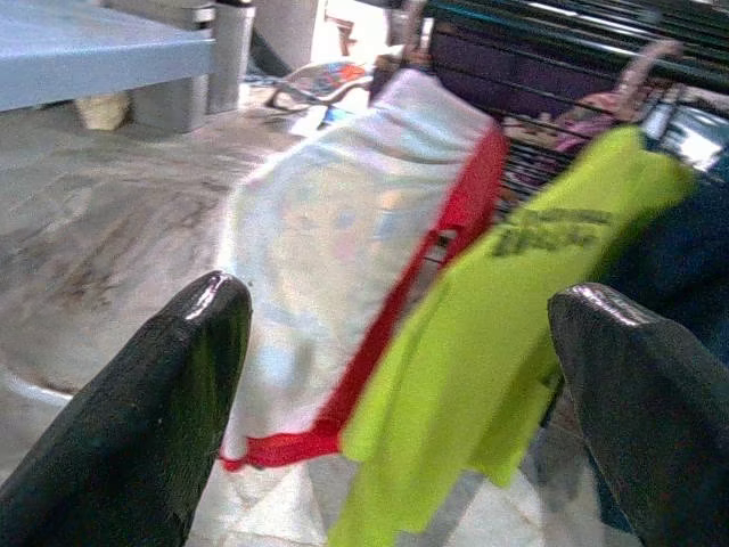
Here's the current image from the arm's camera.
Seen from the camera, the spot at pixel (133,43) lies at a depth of 0.492 m.
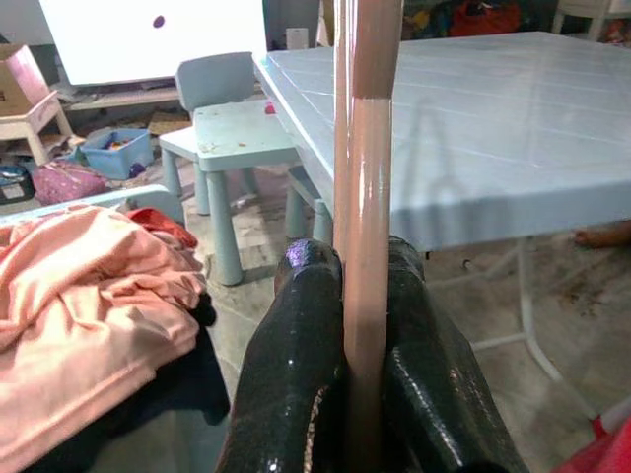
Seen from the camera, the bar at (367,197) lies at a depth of 0.066 m.
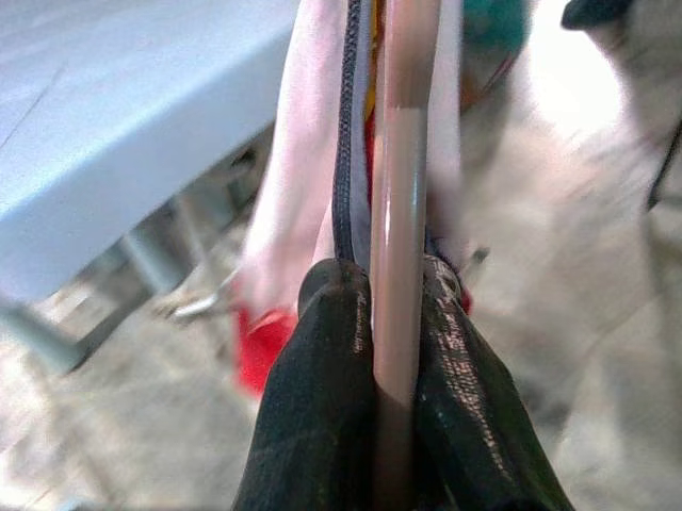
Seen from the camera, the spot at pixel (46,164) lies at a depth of 0.207 m.
